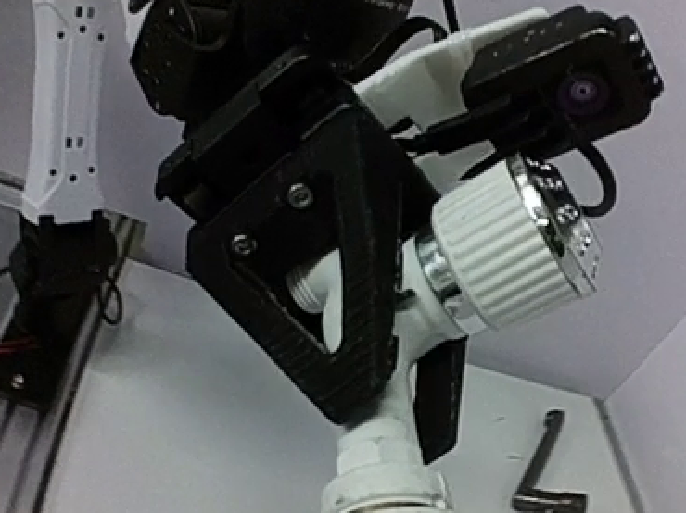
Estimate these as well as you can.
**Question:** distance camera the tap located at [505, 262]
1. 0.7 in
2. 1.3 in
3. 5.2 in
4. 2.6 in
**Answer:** 3

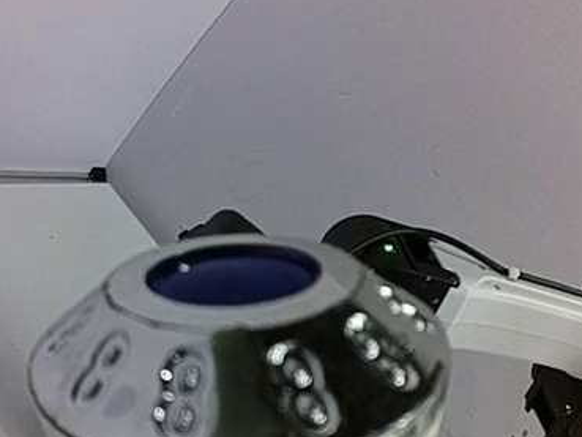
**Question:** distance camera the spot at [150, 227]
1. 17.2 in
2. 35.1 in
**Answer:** 2

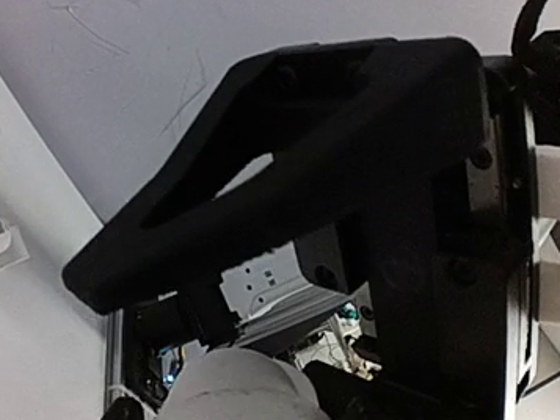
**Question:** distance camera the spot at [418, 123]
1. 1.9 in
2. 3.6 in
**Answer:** 2

